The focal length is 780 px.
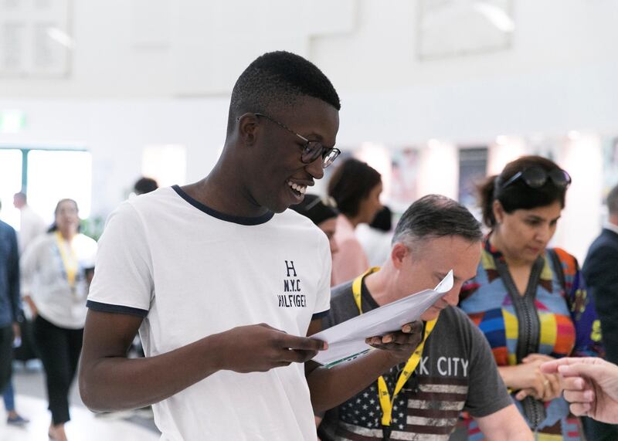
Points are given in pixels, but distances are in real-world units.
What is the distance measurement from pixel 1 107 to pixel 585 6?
10.8 meters

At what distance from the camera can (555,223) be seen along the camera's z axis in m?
3.05

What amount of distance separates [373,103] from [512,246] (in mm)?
9095

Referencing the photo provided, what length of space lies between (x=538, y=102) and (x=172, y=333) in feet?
28.5

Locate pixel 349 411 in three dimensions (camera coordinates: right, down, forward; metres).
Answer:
(0.12, 0.57, 2.31)

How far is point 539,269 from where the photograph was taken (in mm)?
3000

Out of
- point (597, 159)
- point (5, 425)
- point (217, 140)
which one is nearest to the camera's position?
point (5, 425)

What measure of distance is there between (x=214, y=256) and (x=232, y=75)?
42.6 ft

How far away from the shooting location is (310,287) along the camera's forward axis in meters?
1.81

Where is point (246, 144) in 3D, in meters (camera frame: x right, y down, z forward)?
(-0.14, -0.17, 1.68)

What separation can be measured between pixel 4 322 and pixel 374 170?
3142 mm

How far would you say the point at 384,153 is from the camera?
11.7 meters

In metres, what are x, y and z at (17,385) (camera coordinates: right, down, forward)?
(-3.42, 1.93, 9.13)

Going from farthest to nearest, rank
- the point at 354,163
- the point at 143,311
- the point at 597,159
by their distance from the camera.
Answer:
the point at 597,159, the point at 354,163, the point at 143,311

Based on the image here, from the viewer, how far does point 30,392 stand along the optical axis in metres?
8.63

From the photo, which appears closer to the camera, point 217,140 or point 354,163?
point 354,163

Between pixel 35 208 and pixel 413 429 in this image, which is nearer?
pixel 413 429

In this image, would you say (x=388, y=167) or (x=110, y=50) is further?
(x=110, y=50)

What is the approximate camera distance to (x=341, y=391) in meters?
1.90

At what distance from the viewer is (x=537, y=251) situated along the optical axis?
2.95 metres

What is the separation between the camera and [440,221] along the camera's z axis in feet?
7.55

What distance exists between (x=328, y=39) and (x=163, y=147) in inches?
145

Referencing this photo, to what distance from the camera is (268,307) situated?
1.69m
